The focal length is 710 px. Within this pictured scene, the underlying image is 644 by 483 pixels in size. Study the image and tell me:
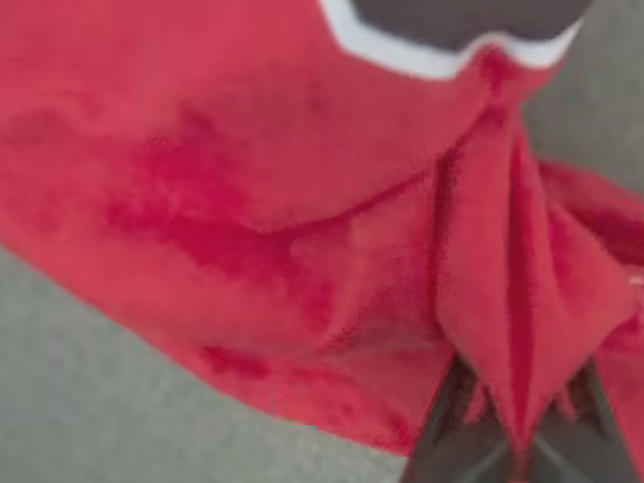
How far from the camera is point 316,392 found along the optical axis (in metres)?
0.129

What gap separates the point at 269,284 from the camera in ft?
0.384

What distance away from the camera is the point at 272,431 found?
0.160 metres

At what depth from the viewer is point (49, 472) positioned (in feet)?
0.622

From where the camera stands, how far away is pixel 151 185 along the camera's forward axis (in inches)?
4.87

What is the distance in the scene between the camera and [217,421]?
0.537 ft

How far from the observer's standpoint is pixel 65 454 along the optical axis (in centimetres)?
18.4

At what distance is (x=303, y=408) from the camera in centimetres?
13.0
